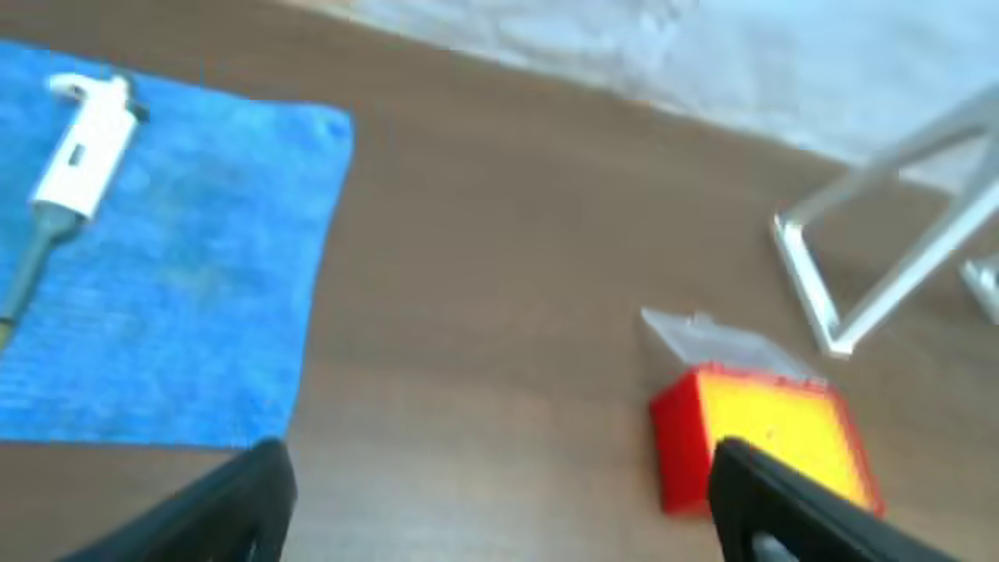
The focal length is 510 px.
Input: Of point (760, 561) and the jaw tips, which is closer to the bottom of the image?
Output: Point (760, 561)
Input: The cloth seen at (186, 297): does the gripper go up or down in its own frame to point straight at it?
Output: down
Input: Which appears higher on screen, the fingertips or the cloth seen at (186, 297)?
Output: The cloth seen at (186, 297)
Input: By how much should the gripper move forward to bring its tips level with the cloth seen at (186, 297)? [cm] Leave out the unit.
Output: 20.2
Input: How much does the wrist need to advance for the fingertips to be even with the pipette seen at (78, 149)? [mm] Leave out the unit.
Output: 254
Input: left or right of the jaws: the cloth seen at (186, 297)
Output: left
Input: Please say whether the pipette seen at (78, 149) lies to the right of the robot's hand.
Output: No
